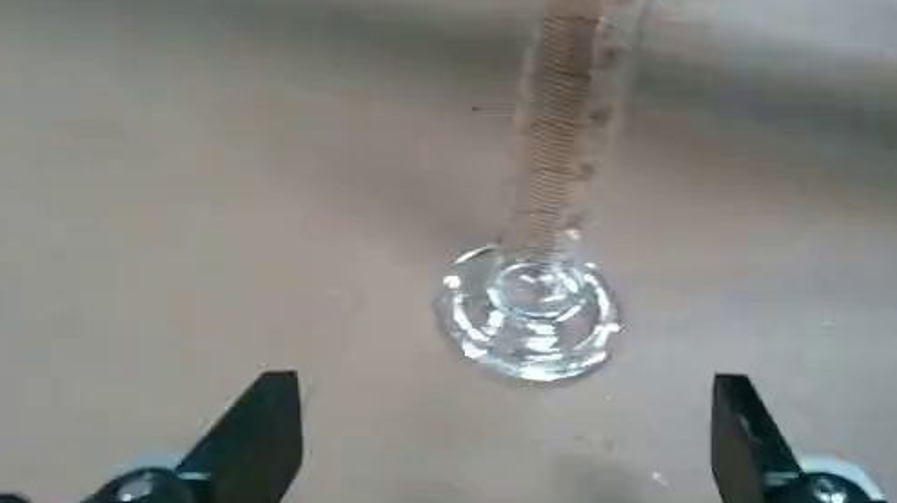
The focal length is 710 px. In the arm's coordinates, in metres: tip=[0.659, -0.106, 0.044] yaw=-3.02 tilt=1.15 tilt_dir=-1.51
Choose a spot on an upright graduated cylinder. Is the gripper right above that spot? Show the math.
Upright graduated cylinder: pixel (563, 109)
Where the gripper would land: (494, 492)
Gap right in the picture ≈ 0.007 m
Gap up in the picture ≈ 0.058 m
Picture right, in the arm's axes = (cos(yaw), sin(yaw)) = (cos(-3.02), sin(-3.02)) = (-0.993, -0.121)
Picture up, in the arm's axes = (-sin(yaw), cos(yaw)) = (0.121, -0.993)
Move = gap right * picture right + gap up * picture up = 0.007 * (-0.993, -0.121) + 0.058 * (0.121, -0.993) = (0.000, -0.058) m
New position = tip + move = (0.659, -0.106) + (0.000, -0.058) = (0.659, -0.164) m
Length of the move = sqrt(0.000^2 + (-0.058)^2) = 0.058 m
Lined up (within 0.02 m)? 0.058 >= 0.02, so no
